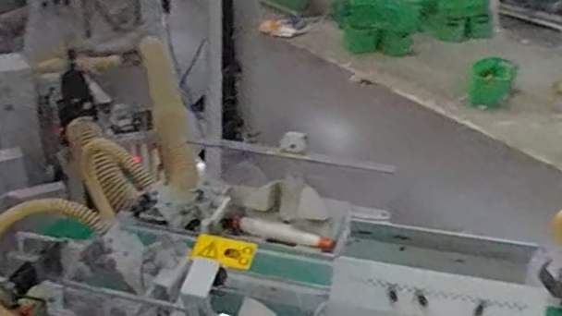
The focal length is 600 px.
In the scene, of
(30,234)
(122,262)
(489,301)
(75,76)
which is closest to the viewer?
(489,301)

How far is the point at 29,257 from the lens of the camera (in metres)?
1.086

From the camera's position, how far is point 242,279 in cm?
96.7

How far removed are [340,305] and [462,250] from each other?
258mm

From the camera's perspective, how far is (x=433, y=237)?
1014 mm

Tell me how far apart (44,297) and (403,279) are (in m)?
0.605

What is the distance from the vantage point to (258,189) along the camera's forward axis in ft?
3.943

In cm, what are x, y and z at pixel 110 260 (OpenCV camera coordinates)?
(-28.2, 16.9, 98.5)

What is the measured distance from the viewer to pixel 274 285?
38.26 inches

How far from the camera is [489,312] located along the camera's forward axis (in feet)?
2.772

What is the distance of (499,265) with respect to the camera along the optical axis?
100.8 cm

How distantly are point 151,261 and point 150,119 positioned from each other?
116.3 centimetres

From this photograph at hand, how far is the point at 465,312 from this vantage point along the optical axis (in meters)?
0.851

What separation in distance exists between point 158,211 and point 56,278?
225mm

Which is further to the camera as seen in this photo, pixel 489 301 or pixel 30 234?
pixel 30 234

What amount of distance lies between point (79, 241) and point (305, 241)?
41.7 centimetres

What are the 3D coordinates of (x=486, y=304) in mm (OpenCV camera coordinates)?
(292, 208, 847)

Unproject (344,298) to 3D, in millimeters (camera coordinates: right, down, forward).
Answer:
(95, 212, 898)

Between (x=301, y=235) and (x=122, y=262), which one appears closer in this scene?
(x=122, y=262)

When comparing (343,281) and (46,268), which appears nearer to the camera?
(343,281)

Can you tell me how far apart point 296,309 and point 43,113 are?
1.324m

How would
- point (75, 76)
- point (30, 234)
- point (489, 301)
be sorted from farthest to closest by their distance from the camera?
point (75, 76), point (30, 234), point (489, 301)

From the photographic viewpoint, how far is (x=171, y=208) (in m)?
1.155
